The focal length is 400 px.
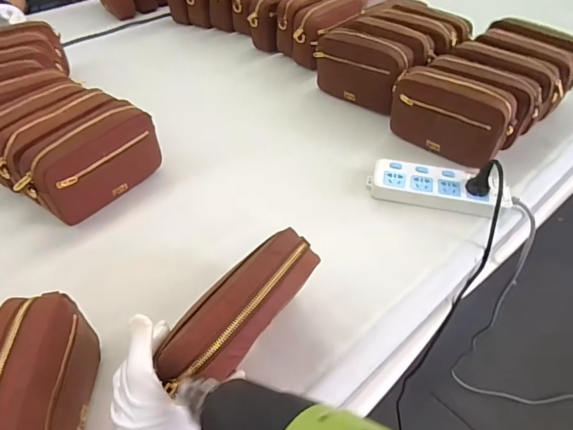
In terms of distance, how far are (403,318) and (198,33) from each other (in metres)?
0.921

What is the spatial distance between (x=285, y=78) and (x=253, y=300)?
651 mm

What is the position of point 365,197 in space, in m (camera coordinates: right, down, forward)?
(0.124, -0.027, 0.631)

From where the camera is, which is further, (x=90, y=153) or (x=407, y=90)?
(x=407, y=90)

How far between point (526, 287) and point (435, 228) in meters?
1.010

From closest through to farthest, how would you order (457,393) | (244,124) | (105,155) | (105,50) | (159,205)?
1. (105,155)
2. (159,205)
3. (244,124)
4. (105,50)
5. (457,393)

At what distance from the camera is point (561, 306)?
4.255ft

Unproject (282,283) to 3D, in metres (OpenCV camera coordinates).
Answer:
(-0.004, 0.067, 0.392)

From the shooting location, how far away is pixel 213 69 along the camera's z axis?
3.058 ft

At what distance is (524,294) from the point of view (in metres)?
1.357

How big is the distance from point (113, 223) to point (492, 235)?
56.2cm

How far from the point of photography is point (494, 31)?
0.770 meters

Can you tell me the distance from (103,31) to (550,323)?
1605mm

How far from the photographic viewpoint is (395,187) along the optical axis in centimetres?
61.2

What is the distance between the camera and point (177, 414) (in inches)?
12.53

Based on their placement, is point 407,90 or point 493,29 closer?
point 407,90

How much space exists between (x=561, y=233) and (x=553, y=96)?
2.998ft

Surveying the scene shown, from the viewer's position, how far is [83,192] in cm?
57.7

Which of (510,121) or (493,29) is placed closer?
(510,121)

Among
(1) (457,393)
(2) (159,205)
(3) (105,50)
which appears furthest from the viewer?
(1) (457,393)

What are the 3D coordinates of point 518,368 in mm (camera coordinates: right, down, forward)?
(763, 506, 1317)

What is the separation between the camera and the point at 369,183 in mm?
644

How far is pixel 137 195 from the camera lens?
0.645 meters
